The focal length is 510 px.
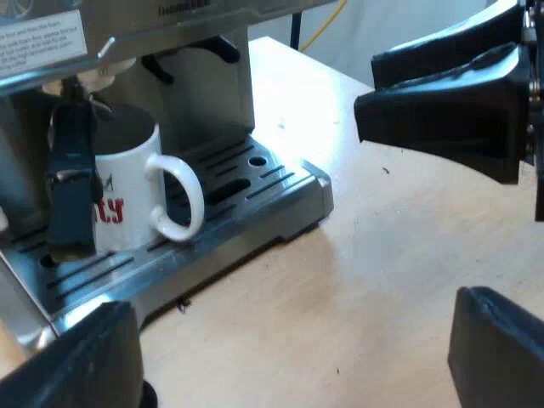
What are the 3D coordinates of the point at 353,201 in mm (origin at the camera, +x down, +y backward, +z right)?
(-17, -591, 85)

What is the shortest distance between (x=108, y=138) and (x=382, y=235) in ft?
0.985

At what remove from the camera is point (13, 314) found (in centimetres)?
38.0

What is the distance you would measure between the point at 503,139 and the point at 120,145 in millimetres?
268

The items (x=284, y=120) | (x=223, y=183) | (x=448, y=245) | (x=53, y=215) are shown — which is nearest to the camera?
(x=53, y=215)

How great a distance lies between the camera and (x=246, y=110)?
57.4cm

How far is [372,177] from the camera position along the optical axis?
631 mm

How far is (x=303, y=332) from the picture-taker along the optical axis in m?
0.449

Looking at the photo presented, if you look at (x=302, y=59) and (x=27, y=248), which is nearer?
(x=27, y=248)

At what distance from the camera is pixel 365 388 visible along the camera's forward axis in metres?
0.412

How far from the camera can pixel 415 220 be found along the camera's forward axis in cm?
57.4

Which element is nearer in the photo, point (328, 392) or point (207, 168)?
point (328, 392)

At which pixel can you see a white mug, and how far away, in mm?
[127, 191], 390 mm

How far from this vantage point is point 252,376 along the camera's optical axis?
41.3cm

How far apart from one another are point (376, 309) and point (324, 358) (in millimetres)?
75

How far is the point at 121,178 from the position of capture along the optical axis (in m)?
0.380

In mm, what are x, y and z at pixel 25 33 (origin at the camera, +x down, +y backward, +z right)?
(-94, -266, -130)

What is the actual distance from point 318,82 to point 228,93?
12.01 inches
